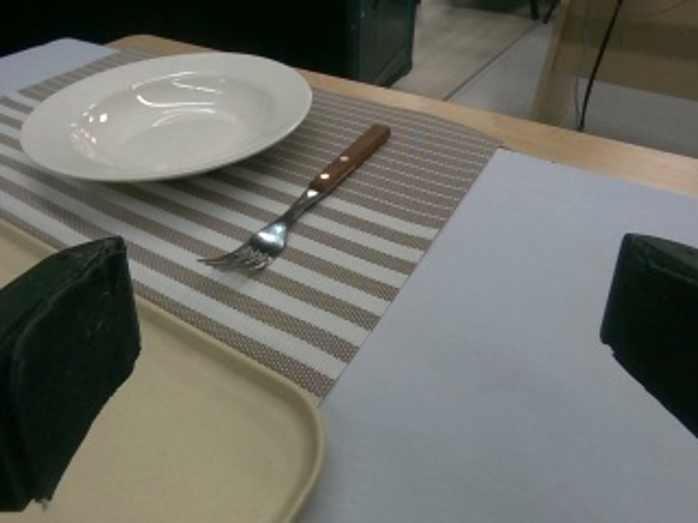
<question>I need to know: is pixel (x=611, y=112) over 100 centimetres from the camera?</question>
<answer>Yes</answer>
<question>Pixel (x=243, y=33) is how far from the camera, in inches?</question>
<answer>51.7 inches</answer>
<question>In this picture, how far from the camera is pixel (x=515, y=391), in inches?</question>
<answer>8.5 inches</answer>
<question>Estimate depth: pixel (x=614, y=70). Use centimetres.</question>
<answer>124.3 centimetres</answer>
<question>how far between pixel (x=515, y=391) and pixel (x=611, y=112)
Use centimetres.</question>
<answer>209.7 centimetres</answer>
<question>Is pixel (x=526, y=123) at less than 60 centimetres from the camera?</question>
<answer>Yes</answer>
